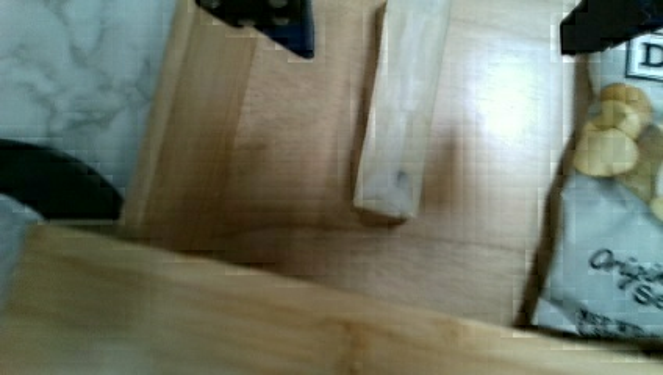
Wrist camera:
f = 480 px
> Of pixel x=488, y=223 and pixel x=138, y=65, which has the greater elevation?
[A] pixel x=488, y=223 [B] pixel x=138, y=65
A
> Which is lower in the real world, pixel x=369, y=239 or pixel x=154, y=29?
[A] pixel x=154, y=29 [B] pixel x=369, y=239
A
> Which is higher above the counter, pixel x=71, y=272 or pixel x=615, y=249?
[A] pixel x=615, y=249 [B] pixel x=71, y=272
B
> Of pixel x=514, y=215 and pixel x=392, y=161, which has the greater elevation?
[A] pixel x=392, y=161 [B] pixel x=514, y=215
A
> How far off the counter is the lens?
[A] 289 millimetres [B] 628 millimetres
A
